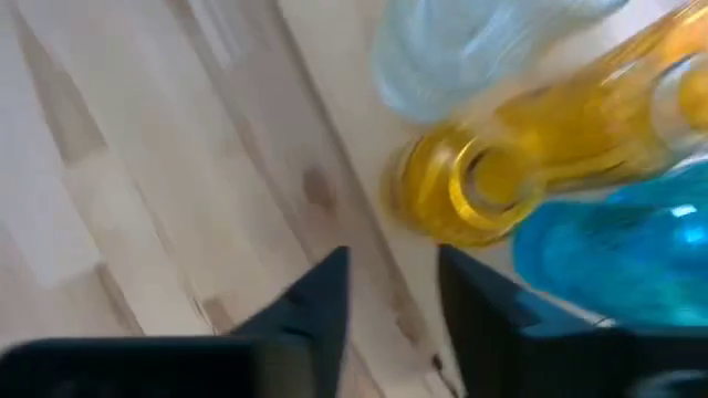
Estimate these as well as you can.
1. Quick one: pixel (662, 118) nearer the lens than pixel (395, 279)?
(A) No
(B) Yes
B
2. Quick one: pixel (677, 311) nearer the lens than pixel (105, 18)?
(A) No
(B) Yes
B
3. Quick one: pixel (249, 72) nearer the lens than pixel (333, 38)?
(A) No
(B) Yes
A
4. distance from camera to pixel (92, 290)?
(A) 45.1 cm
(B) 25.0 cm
B
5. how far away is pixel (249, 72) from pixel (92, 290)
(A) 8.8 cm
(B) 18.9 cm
B
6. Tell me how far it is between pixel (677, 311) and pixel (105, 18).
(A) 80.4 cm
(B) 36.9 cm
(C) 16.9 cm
B
